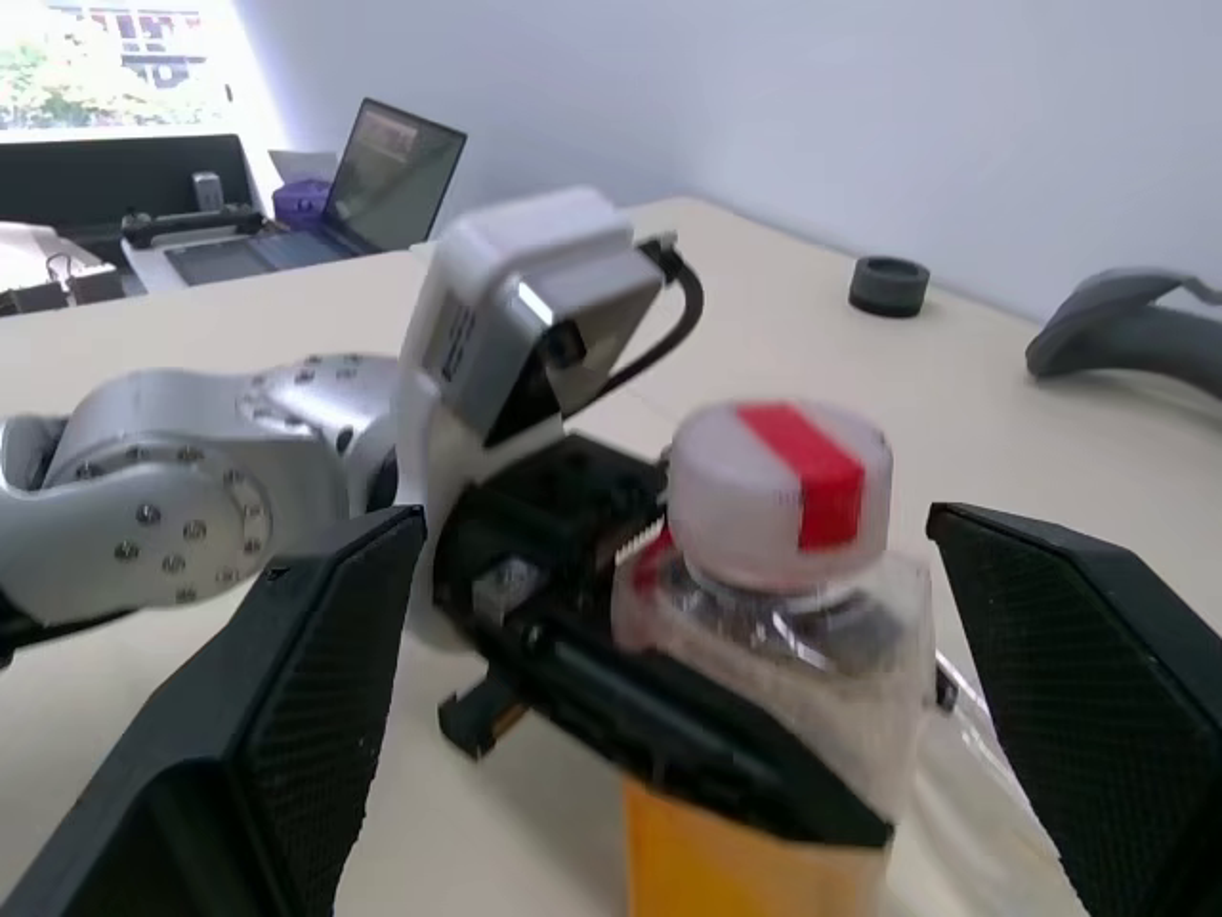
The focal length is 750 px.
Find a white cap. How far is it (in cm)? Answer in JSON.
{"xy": [778, 495], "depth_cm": 12.1}
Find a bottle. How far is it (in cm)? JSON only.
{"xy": [770, 587], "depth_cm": 13.1}
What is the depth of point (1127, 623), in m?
0.067
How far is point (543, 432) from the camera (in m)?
0.182
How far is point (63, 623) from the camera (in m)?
0.203
